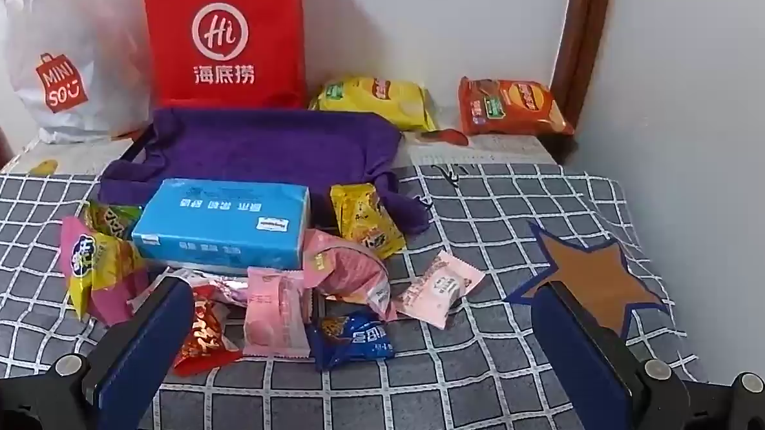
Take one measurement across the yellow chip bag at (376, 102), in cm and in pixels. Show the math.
Real size ≈ 16.6 cm
Edges: (318, 95), (426, 108)
Apparent size = √((426 - 318)² + (108 - 95)²) = 109 px
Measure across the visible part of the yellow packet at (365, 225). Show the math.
Real size ≈ 8.1 cm
Edges: (342, 185), (385, 258)
Apparent size = √((385 - 342)² + (258 - 185)²) = 85 px
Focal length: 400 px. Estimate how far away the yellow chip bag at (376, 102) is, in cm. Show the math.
Distance from the camera = focal length · real size / apparent size = 400 · 16.6 / 109 = 60.9 cm
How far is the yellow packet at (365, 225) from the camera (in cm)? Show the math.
Distance from the camera = focal length · real size / apparent size = 400 · 8.1 / 85 = 38.1 cm
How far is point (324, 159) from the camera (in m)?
0.514
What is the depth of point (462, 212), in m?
0.437
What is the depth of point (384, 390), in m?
0.255
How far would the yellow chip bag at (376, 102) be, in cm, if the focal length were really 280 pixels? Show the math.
Distance from the camera = focal length · real size / apparent size = 280 · 16.6 / 109 = 42.6 cm
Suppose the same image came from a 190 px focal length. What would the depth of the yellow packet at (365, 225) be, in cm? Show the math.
Distance from the camera = focal length · real size / apparent size = 190 · 8.1 / 85 = 18.1 cm
